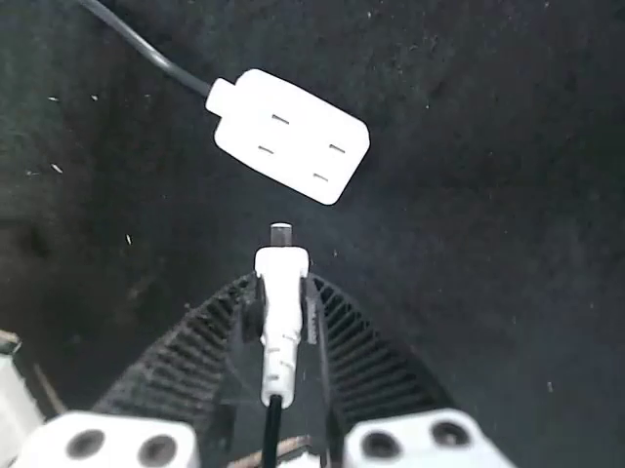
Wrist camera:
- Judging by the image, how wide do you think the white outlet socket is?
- 1.3 in.
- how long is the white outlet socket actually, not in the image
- 2.3 in.
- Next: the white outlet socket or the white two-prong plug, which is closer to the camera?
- The white two-prong plug.
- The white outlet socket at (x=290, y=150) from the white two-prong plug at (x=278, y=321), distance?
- 2.5 in.
